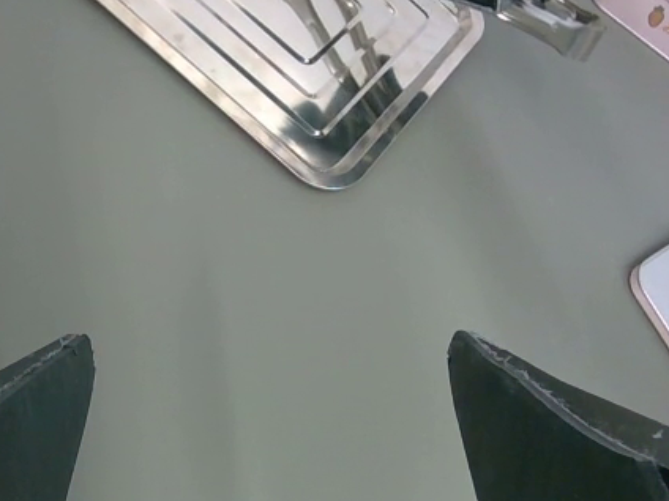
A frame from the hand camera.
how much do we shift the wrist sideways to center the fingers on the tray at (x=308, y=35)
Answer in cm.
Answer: Around 2.9 centimeters right.
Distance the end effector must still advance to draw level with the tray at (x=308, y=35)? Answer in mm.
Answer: 364 millimeters forward.
